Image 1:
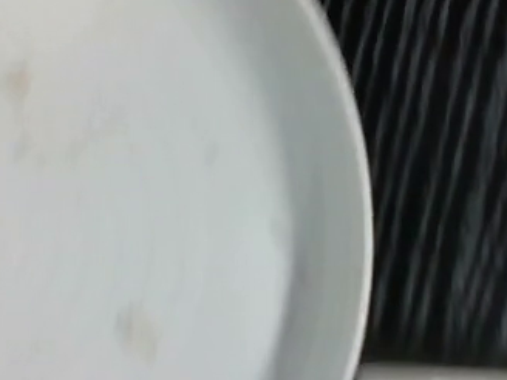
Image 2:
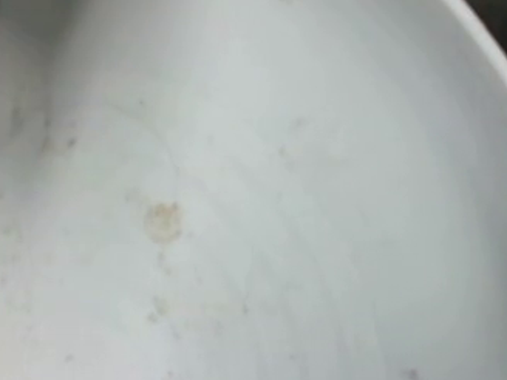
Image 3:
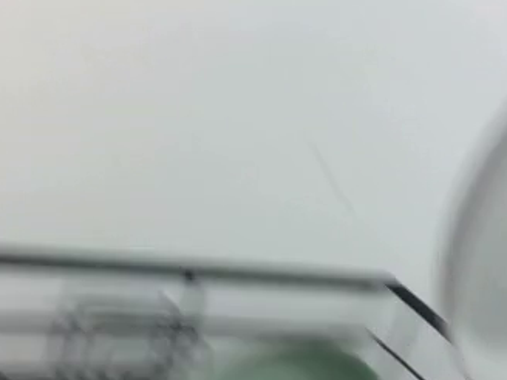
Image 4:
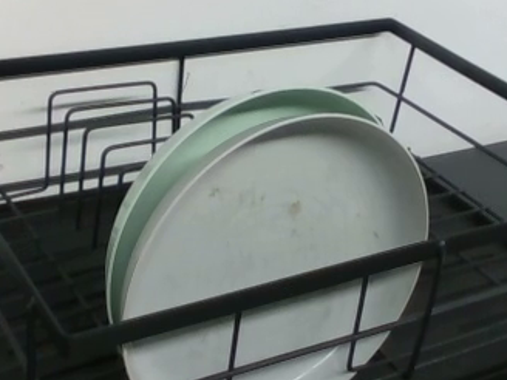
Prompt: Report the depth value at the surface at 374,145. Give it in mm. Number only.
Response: 498

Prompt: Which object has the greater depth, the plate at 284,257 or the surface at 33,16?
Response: surface at 33,16

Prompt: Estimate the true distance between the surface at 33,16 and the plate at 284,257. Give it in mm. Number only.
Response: 258

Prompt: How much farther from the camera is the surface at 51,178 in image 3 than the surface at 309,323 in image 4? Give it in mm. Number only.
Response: 122

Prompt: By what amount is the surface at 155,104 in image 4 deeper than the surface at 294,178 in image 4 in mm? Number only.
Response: 237

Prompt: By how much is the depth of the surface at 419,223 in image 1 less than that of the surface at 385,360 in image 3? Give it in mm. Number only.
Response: 660

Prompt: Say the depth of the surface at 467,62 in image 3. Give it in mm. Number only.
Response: 771

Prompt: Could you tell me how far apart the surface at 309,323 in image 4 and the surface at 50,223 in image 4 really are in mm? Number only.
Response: 257

